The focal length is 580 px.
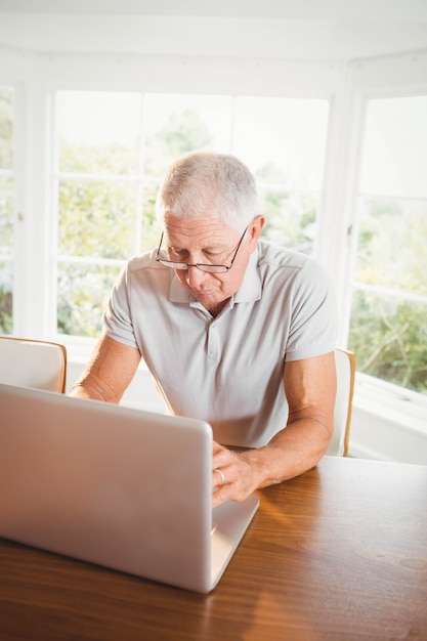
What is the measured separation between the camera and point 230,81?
293cm

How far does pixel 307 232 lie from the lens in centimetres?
313

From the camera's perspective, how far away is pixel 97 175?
10.7 feet

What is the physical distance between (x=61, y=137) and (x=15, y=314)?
104 cm

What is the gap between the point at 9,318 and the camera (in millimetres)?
3432

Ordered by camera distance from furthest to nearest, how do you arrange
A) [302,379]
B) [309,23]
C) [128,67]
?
[128,67], [309,23], [302,379]

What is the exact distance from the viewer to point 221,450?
1009 millimetres

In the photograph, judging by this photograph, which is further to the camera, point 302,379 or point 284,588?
point 302,379

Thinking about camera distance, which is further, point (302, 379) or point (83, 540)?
point (302, 379)

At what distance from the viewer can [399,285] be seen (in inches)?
113

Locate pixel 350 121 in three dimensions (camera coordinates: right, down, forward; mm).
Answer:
(677, -983, 2865)

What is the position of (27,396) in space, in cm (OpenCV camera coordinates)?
(-25, 10, 79)

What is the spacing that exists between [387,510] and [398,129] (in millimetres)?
2167

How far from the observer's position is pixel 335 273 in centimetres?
304

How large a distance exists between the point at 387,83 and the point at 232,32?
0.76 metres

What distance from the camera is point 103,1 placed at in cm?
231

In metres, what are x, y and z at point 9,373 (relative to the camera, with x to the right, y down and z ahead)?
(-0.59, 0.15, 1.68)

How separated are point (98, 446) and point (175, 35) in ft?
7.63

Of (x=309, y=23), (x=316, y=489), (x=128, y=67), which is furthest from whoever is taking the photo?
(x=128, y=67)

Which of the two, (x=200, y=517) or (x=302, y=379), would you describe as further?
(x=302, y=379)

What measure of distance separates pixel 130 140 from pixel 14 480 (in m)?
2.65

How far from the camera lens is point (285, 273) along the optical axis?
4.86ft

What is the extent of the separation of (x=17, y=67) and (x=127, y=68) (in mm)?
587
